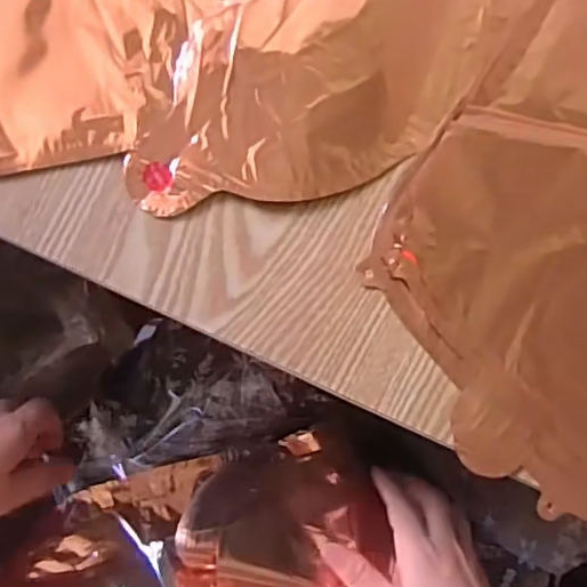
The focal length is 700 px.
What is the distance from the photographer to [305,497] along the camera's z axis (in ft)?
1.521

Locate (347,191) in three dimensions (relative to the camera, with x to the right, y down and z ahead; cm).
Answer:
(2.8, -5.3, 37.4)

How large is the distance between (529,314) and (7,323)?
71.8cm

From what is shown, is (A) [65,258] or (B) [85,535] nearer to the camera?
(A) [65,258]

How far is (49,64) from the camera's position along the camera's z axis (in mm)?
370

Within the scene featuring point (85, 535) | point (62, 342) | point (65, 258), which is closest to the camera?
point (65, 258)

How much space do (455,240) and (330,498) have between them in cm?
20.3

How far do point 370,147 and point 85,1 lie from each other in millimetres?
165

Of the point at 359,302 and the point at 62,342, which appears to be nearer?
the point at 359,302

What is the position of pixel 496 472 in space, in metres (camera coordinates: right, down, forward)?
(0.106, 0.094, 0.359)

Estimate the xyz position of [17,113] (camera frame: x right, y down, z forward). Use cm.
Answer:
(-13.9, -9.0, 36.3)

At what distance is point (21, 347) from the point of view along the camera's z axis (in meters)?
0.905

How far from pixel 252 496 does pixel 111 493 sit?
0.097m

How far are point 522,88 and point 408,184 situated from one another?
0.083 m

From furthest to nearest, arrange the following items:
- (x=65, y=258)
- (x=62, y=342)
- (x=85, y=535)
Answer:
(x=62, y=342) → (x=85, y=535) → (x=65, y=258)

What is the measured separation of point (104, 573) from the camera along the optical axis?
428 mm

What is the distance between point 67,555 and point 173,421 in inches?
4.32

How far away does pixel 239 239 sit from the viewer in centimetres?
36.4

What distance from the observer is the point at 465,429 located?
1.182ft

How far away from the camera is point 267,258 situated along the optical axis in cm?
36.4

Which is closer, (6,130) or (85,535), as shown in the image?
(6,130)

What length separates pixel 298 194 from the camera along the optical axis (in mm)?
369

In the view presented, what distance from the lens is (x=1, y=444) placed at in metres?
0.381
